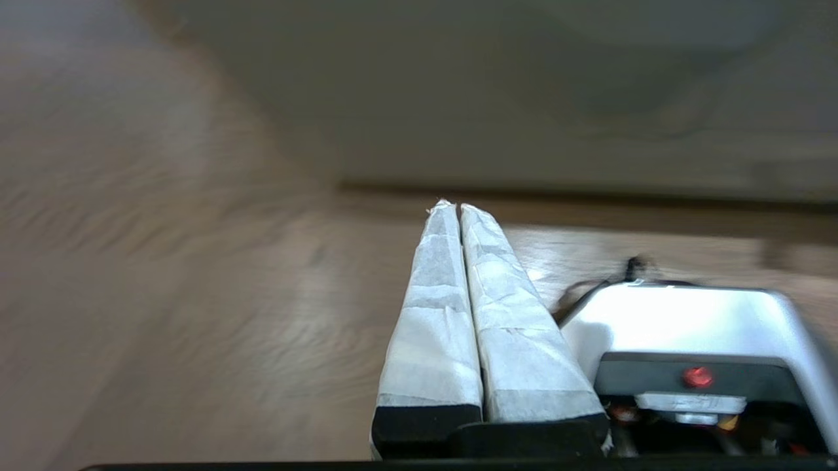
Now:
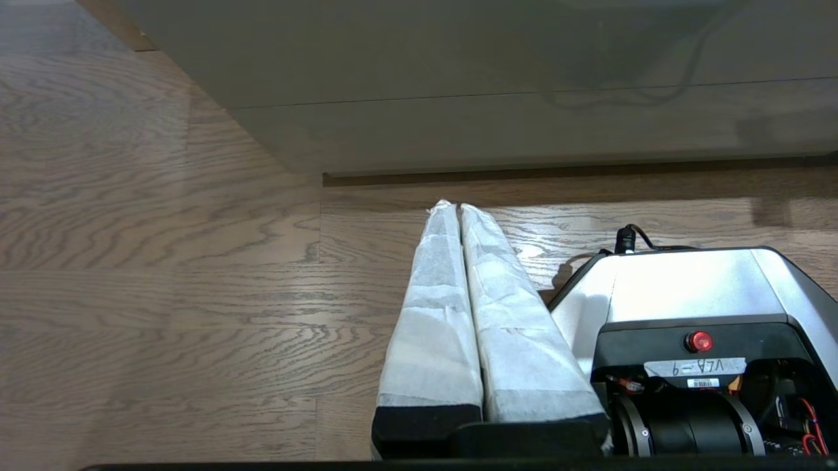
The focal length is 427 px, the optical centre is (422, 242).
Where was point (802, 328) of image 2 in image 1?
[799, 373]
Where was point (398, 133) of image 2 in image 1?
[415, 148]
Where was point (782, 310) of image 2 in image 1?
[780, 353]
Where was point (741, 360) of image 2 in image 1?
[739, 399]
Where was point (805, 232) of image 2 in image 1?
[808, 278]
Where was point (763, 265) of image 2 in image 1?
[764, 308]
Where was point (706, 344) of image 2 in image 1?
[704, 380]
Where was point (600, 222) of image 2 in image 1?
[603, 252]
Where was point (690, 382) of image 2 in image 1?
[686, 417]
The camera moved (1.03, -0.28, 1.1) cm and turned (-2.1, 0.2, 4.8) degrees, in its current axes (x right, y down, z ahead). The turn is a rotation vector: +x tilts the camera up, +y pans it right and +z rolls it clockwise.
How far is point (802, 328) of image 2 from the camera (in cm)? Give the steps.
In image 1: (799, 373)
Lens distortion: small
Without the rotation = (799, 373) rotated by (2.1, -0.2, -4.8) degrees = (802, 324)
Parallax in y = 324 − 328 = -4 px, too small to triangulate
Depth by eye ≈ 57.3 cm
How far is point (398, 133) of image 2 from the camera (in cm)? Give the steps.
In image 1: (415, 148)
Lens distortion: small
Without the rotation = (415, 148) rotated by (2.1, -0.2, -4.8) degrees = (405, 132)
Parallax in x = 405 − 398 = 7 px, too small to triangulate
Depth by eye ≈ 66.0 cm
